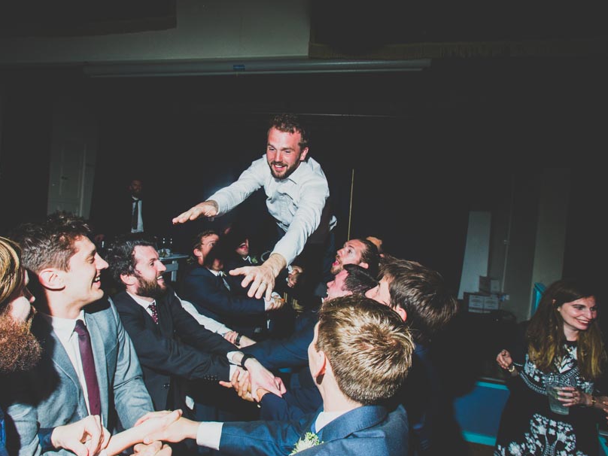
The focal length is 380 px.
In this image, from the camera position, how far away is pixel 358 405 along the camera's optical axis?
4.29 ft

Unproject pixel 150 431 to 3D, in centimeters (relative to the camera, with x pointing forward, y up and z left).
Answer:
(156, -87, 66)

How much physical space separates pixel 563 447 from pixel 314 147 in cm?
466

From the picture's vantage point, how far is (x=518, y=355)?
276 cm

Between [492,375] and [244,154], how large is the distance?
465 cm

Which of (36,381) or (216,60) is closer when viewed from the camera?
(36,381)

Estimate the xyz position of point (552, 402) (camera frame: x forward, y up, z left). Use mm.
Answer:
(2331, -1039, -1467)

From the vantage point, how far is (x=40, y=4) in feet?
14.4

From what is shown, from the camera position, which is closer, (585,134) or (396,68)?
(396,68)

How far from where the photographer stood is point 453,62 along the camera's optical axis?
4.41 meters

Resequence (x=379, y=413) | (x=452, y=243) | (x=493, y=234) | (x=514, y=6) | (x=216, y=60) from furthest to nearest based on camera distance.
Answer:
(x=493, y=234), (x=452, y=243), (x=216, y=60), (x=514, y=6), (x=379, y=413)

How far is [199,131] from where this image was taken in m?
6.16

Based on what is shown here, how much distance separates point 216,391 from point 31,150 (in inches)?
204

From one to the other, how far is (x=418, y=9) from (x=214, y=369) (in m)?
3.66

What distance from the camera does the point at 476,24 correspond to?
3642 mm

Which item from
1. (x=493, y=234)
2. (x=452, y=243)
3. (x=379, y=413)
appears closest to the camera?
(x=379, y=413)

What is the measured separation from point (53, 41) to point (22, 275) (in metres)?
4.80

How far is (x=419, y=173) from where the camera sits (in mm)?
6013

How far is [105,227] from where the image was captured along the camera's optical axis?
22.2ft

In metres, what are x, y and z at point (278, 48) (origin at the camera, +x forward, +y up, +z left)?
(4.10, 1.95, 0.28)

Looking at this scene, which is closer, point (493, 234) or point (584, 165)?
point (584, 165)

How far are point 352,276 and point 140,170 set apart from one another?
5679 millimetres

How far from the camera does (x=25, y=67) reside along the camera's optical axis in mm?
4710
